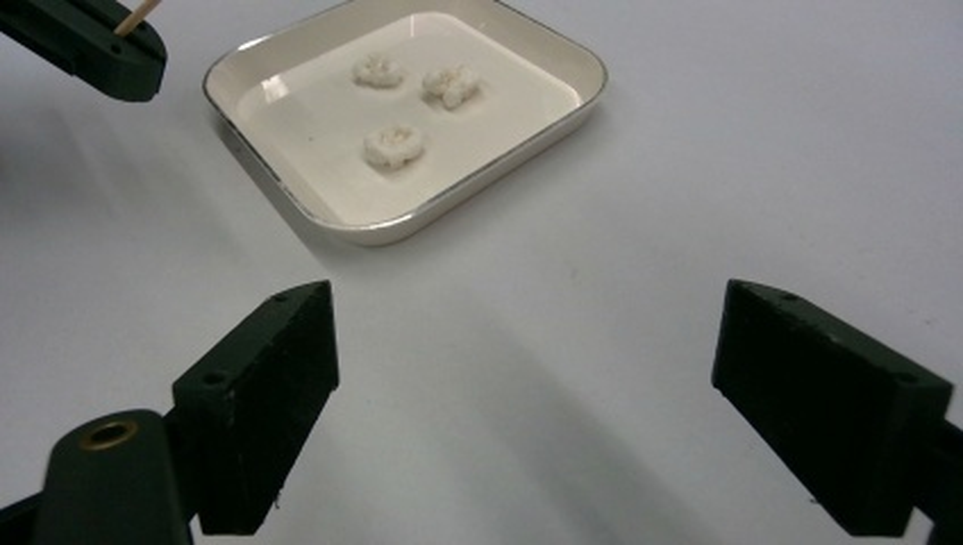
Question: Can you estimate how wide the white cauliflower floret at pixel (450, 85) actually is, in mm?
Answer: 19 mm

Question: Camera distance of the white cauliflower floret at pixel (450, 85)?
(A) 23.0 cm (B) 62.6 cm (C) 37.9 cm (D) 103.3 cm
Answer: A

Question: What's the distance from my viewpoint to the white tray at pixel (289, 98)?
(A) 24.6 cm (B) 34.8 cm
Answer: A

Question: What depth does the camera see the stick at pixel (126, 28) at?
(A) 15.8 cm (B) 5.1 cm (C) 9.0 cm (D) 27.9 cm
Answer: A

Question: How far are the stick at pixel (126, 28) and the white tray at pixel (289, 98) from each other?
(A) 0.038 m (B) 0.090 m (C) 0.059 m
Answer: B

